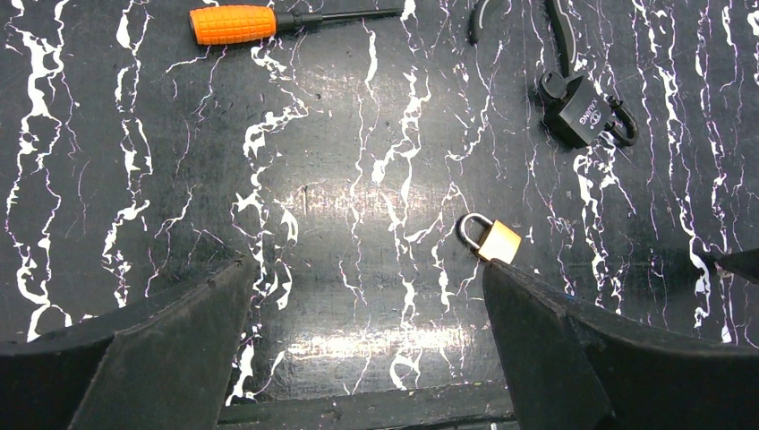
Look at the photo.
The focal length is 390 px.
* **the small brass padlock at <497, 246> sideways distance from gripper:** right 113mm
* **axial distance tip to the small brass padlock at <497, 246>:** 119mm
